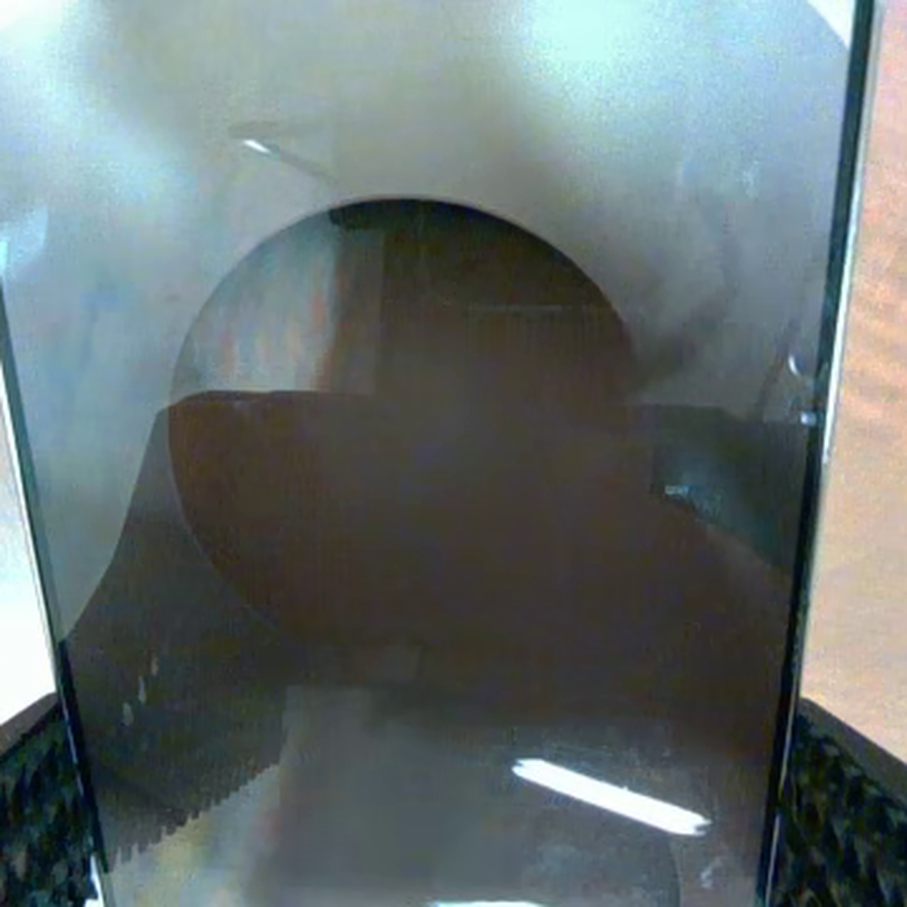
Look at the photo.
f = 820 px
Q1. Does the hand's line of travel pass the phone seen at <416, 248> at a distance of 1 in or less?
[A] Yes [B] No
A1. B

